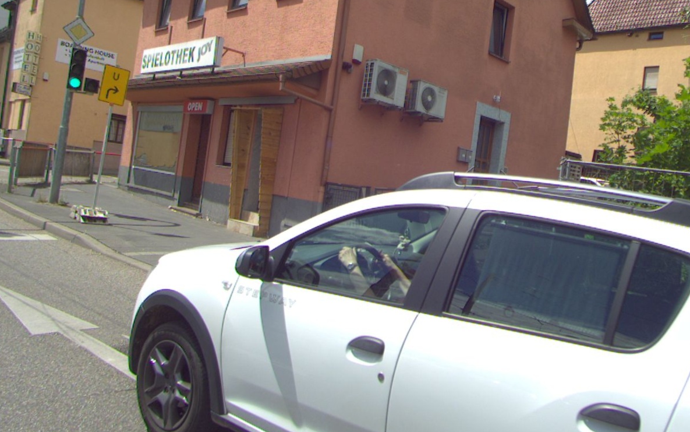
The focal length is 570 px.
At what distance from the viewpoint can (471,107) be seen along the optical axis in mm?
13223

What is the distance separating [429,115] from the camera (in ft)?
37.9

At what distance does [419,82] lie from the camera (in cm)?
1136

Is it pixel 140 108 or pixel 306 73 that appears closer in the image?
pixel 306 73

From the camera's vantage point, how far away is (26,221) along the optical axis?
1061cm

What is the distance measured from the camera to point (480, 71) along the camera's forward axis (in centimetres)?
1330

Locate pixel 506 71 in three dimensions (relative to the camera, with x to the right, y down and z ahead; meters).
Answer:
(4.07, -3.49, 13.92)

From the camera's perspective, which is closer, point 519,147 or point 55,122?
point 519,147

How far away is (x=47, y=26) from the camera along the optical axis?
2680 centimetres

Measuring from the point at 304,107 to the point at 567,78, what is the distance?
345 inches

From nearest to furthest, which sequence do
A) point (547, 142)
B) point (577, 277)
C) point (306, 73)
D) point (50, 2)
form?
point (577, 277) < point (306, 73) < point (547, 142) < point (50, 2)

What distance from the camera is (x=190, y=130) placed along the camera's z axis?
49.1 ft

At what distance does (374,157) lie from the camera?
37.8 feet

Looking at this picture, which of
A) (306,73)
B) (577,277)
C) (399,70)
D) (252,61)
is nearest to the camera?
(577,277)

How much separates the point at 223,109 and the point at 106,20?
1805cm

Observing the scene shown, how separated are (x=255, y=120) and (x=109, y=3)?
19.7 meters

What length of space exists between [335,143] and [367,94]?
1.07 metres

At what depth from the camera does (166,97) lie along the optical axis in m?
15.3

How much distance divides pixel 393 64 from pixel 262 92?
8.87 ft

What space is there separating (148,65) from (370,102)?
271 inches

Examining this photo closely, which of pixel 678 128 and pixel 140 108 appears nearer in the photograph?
pixel 678 128

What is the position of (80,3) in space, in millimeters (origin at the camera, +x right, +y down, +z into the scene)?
(-11955, -9383, 27491)

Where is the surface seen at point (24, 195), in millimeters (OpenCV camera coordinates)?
(-7106, -480, 13892)
